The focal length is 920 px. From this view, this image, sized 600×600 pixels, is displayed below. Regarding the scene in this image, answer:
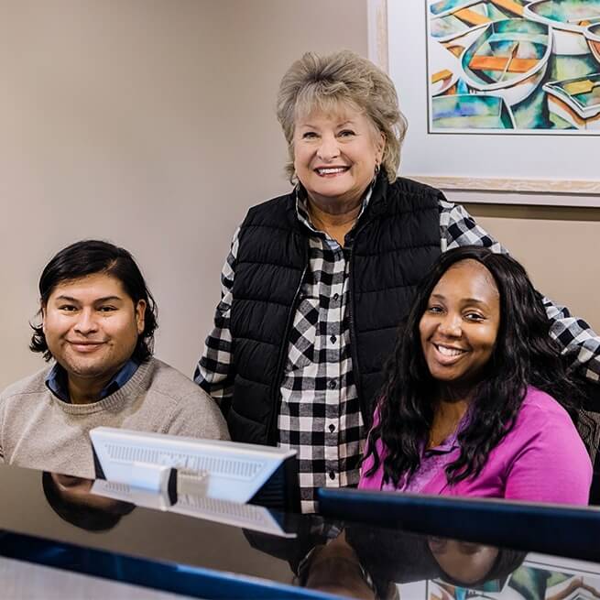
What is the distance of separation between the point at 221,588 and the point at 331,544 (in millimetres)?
141

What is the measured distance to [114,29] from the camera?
3.07 metres

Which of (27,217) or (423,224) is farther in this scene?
(27,217)

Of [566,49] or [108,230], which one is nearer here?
[566,49]

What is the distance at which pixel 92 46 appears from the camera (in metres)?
3.10

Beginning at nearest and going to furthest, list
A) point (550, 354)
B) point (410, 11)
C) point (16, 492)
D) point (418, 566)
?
point (418, 566)
point (16, 492)
point (550, 354)
point (410, 11)

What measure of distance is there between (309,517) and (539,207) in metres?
1.63

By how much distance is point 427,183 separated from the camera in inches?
103

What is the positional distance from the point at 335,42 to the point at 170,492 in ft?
6.30

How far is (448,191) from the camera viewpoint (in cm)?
261

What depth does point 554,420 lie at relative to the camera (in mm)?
1624

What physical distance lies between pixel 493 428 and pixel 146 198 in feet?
6.04

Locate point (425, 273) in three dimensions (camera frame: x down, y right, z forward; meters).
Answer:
(-0.06, 0.28, 2.09)

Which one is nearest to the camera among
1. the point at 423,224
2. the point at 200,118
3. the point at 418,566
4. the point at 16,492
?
the point at 418,566

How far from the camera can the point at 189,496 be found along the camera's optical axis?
1.15 metres

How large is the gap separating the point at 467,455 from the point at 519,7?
1319mm

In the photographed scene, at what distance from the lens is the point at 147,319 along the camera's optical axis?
6.97 feet

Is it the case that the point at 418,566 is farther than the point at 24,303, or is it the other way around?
the point at 24,303

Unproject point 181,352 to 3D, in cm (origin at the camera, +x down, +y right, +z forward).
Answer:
(18, -42, 324)

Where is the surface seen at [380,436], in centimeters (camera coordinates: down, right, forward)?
(27, 16, 182)

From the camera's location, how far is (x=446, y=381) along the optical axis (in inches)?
68.7

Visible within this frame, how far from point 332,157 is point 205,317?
1.22 meters

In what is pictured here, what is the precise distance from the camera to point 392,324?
2084 millimetres
